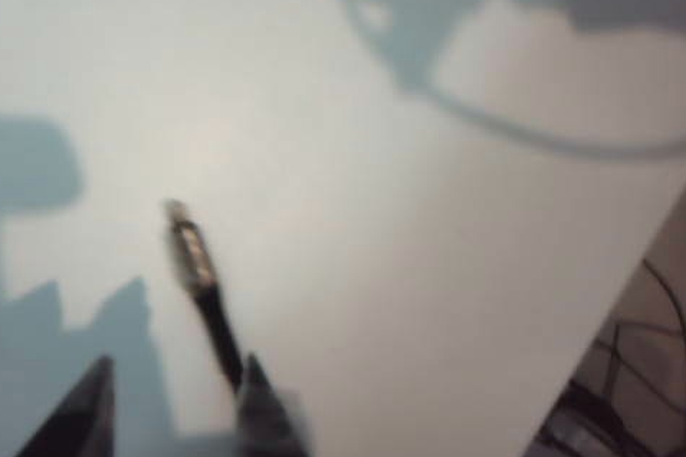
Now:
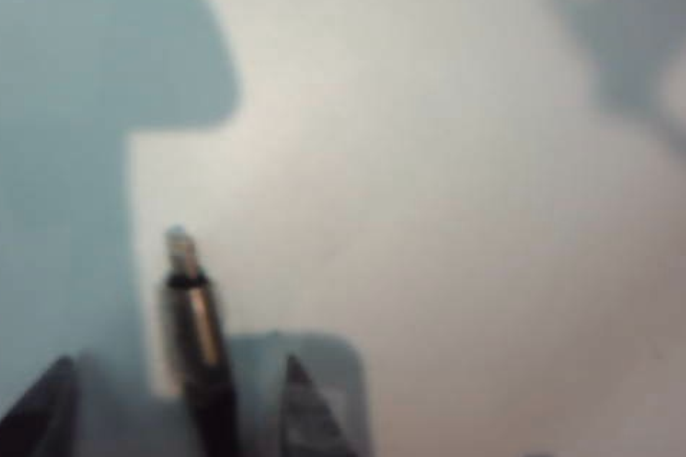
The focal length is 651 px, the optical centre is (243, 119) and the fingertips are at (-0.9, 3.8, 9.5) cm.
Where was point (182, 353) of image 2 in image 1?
[184, 266]
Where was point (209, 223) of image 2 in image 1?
[187, 194]
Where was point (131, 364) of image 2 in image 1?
[155, 282]
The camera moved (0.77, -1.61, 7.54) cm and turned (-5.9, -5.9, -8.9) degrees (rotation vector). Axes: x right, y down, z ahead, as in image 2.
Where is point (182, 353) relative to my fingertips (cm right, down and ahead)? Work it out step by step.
Same point in image 1: (184, 266)
Lens distortion: small
With the camera's turn undone = (184, 266) rotated by (5.9, 5.9, 8.9) degrees = (235, 191)
Shift in y = 191 - 353 = -162 px
Pixels from centre = 191 - 119 = 72 px
Depth = (focal length · move down - pixels from centre · move ahead) / shift = (651 · (-1.61) - 72 · 7.54) / (-162) = (-1048.11 - 542.88) / (-162) = -1590.99 / (-162) = 9.8 cm
Right of the camera = (x - centre x) · depth / focal length = (182 - 243) · 9.8 / 651 = -0.9 cm
Down from the camera = (y - centre y) · depth / focal length = (353 - 119) · 9.8 / 651 = 3.5 cm
Offset = (right, down, depth) - fingertips = (-0.9, 3.5, 9.8) - (-0.9, 3.8, 9.5) = (0.0, -0.3, 0.3) cm
If I closed now, would that point be between the fingertips? yes
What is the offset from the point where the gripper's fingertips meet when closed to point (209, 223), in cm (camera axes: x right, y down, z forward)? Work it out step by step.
Same point in image 1: (187, 194)
Lens distortion: small
With the camera's turn undone = (187, 194) rotated by (5.9, 5.9, 8.9) degrees = (248, 122)
Shift in y = 122 - 223 = -101 px
Pixels from centre = 122 - 119 = 3 px
Depth = (focal length · move down - pixels from centre · move ahead) / shift = (651 · (-1.61) - 3 · 7.54) / (-101) = (-1048.11 - 22.62) / (-101) = -1070.73 / (-101) = 10.6 cm
Right of the camera = (x - centre x) · depth / focal length = (209 - 243) · 10.6 / 651 = -0.6 cm
Down from the camera = (y - centre y) · depth / focal length = (223 - 119) · 10.6 / 651 = 1.7 cm
Offset = (right, down, depth) - fingertips = (-0.6, 1.7, 10.6) - (-0.9, 3.8, 9.5) = (0.3, -2.1, 1.1) cm
If I closed now, would that point be between the fingertips? no
